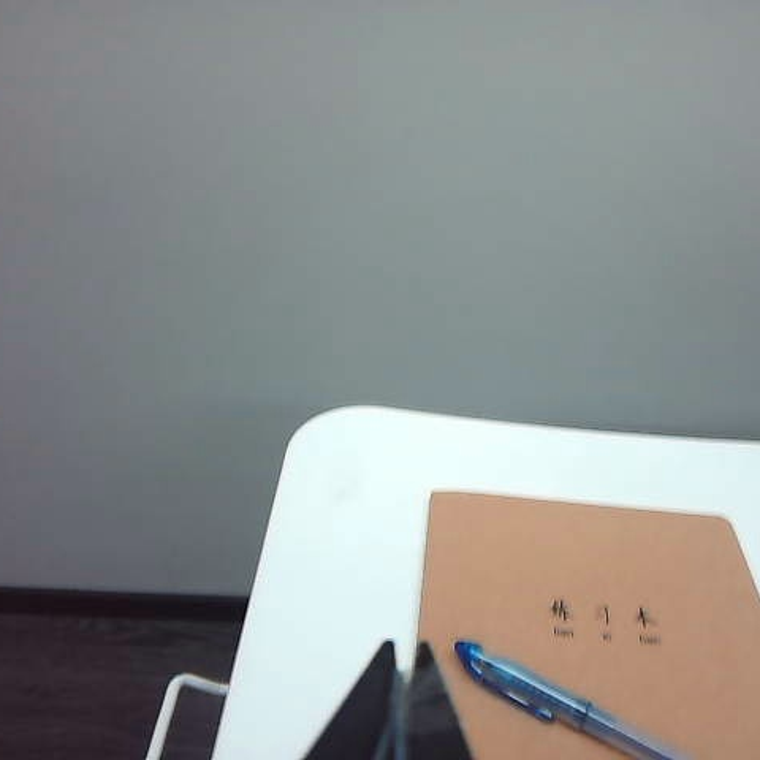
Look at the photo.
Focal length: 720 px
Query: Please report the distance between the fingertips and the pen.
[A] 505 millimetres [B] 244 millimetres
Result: [B]
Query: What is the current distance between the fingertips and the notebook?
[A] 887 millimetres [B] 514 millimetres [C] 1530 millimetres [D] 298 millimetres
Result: [D]
